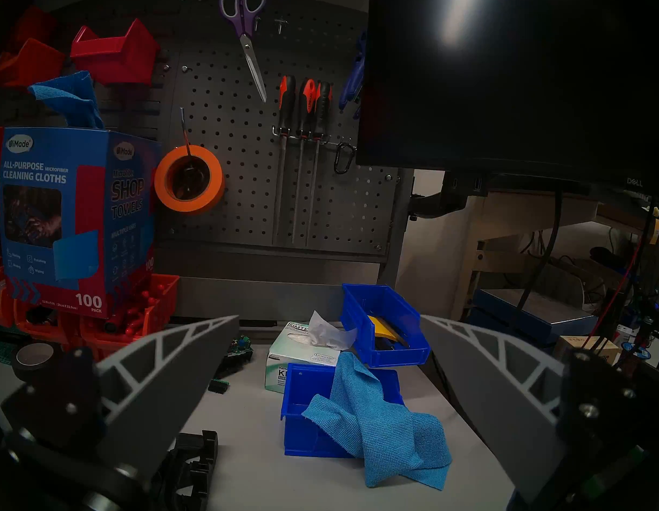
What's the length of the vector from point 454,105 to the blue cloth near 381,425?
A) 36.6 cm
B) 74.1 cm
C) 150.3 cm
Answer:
A
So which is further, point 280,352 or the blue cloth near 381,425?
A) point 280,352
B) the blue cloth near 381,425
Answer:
A
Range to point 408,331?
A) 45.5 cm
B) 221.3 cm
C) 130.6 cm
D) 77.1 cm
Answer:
A
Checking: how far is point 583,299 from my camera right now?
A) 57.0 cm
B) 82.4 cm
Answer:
A
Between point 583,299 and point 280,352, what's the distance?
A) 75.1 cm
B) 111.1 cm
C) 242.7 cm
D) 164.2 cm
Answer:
A
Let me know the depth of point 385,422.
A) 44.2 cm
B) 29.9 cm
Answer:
B
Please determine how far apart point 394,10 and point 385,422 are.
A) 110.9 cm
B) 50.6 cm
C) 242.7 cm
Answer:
B
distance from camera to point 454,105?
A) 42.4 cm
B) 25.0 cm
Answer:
B
